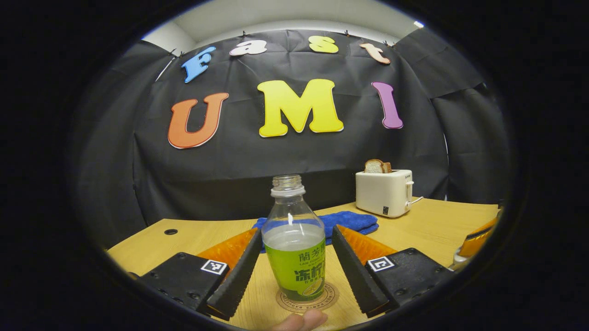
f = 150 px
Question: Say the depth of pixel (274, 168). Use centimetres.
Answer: I'd estimate 49.5 cm.

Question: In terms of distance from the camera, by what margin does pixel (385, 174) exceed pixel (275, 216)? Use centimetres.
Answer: Estimated 26.4 cm.

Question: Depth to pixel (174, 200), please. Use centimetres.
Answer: Estimated at 44.1 cm.

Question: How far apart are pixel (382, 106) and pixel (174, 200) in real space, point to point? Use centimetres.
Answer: Looks like 105.5 cm.

